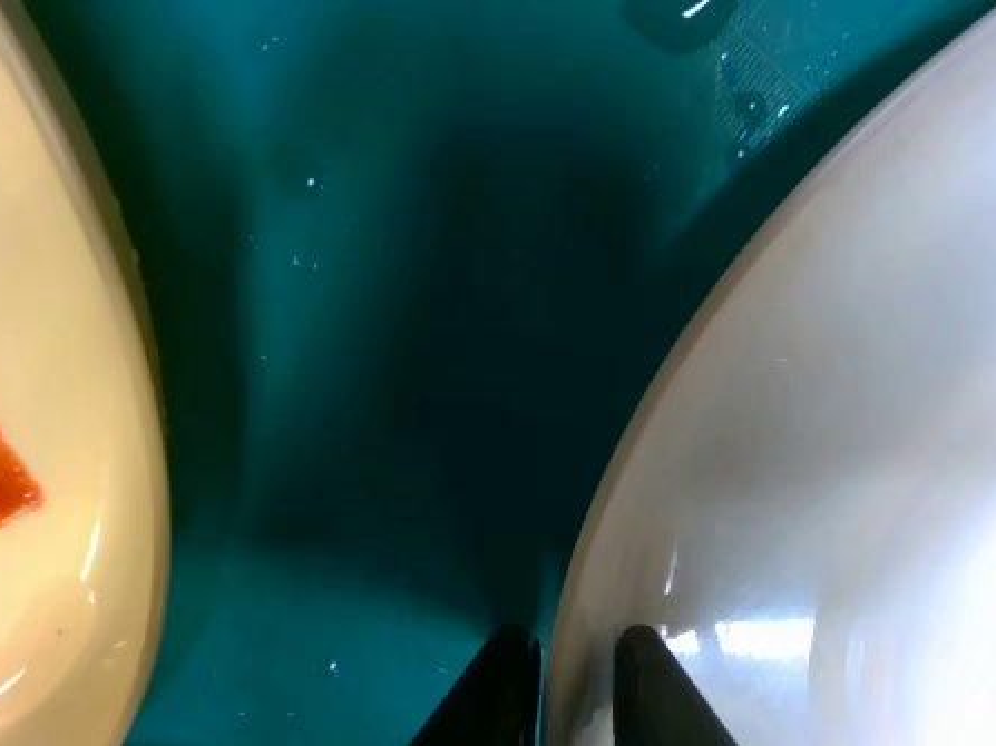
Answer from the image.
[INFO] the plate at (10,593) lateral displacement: left: 0.074 m
